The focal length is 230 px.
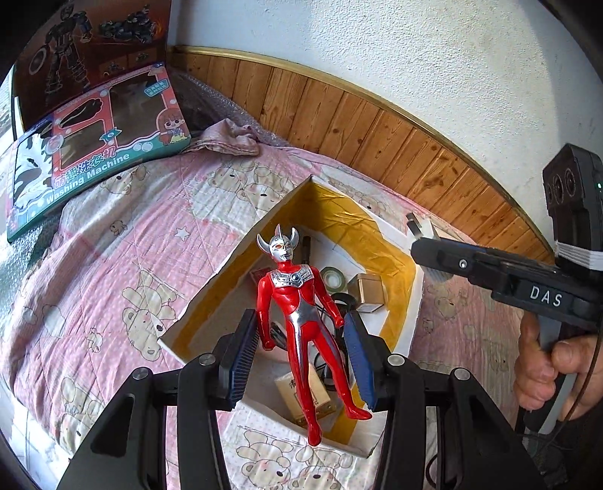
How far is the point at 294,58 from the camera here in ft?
1.28

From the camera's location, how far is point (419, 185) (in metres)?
0.56

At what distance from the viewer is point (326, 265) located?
40.5 cm

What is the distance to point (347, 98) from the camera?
438 mm

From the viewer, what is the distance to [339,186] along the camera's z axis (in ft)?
1.81

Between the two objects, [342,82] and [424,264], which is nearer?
[424,264]

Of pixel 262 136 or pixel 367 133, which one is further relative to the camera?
pixel 262 136

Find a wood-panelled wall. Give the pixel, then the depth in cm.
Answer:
[377,128], 47.8 cm

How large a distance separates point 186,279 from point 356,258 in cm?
29.1

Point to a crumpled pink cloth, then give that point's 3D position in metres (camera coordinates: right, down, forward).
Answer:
[230, 138], at (-0.166, -0.275, 0.474)

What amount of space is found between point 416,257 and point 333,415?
25.1cm

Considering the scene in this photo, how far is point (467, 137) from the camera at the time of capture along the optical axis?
16.07 inches

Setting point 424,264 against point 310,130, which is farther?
point 310,130

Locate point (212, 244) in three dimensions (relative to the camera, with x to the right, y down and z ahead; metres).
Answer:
(-0.146, -0.019, 0.363)

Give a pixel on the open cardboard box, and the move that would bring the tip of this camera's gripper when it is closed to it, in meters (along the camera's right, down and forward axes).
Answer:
(413, 302), offset (0.152, 0.028, 0.153)

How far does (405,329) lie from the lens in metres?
0.26

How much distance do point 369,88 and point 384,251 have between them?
14.84 inches

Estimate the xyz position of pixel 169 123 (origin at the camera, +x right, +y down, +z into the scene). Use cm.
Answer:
(-27.5, -27.5, 36.8)

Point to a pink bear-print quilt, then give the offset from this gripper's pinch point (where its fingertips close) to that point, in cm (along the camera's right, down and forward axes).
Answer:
[113,271], offset (-29.7, -0.9, 14.7)

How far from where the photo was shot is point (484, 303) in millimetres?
503

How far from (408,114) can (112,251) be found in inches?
26.12
